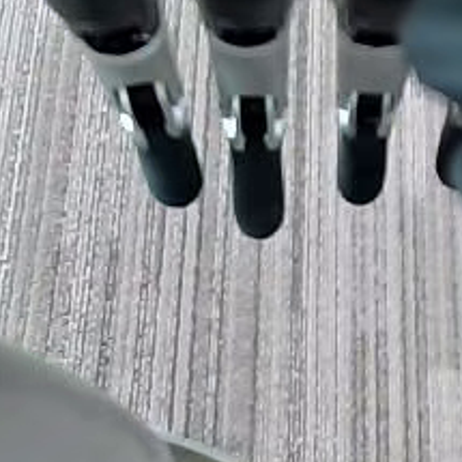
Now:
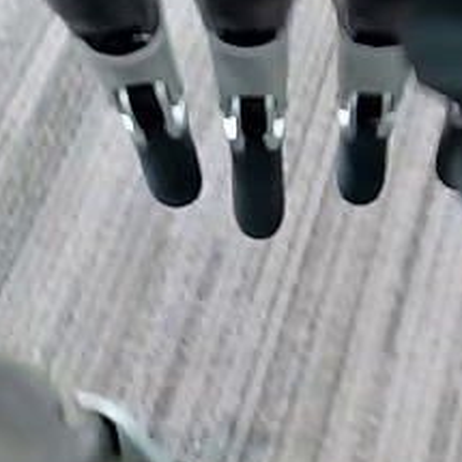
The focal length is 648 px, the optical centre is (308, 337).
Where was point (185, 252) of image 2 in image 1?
[84, 260]
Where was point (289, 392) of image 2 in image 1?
[214, 369]
